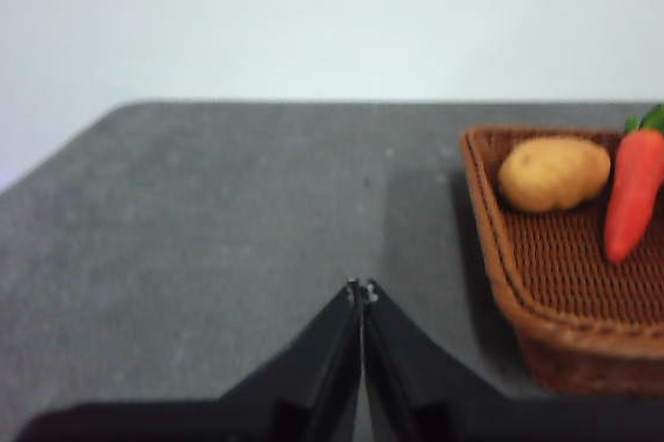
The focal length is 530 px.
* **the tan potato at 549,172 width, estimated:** 2 inches
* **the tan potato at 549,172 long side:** 3 inches
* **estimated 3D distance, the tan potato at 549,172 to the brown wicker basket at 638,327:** 7 inches
